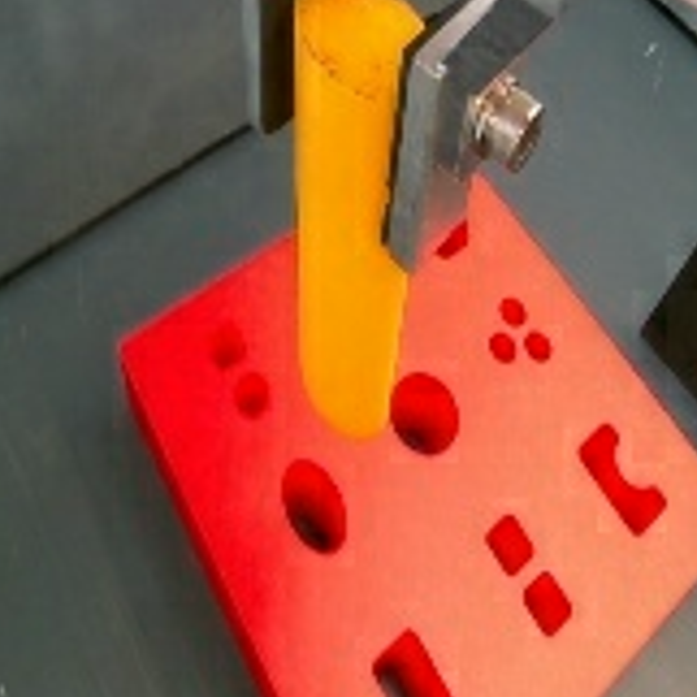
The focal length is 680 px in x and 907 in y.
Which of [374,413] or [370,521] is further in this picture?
[370,521]

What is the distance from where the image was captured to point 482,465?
340mm

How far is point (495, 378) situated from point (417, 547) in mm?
84

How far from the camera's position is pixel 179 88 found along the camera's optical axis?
1.434 feet

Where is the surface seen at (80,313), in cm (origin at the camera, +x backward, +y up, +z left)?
(-39.7, 1.5, 16.1)

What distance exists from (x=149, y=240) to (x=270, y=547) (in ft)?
0.626

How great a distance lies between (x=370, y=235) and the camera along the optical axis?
0.150 m

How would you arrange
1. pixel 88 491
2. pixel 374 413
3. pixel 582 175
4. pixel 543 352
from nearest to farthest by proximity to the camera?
pixel 374 413, pixel 88 491, pixel 543 352, pixel 582 175

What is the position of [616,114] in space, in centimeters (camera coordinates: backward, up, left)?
(-53.4, 13.7, -20.9)

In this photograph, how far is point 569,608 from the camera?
0.319 meters

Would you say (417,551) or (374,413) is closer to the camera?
(374,413)

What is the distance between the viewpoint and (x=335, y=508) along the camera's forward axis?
1.100 feet

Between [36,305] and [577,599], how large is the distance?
0.319m

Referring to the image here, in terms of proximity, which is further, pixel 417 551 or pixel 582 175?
pixel 582 175

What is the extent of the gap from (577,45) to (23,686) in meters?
0.525

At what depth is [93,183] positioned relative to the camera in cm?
41.5

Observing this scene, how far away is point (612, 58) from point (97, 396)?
17.80 inches

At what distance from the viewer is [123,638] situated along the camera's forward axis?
1.080 feet

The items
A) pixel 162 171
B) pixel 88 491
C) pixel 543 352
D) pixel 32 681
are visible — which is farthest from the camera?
pixel 162 171

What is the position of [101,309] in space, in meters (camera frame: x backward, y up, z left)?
(-0.400, 0.018, 0.149)

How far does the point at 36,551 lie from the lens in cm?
33.9

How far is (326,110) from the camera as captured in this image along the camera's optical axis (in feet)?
0.432

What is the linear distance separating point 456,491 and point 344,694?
9.0 cm
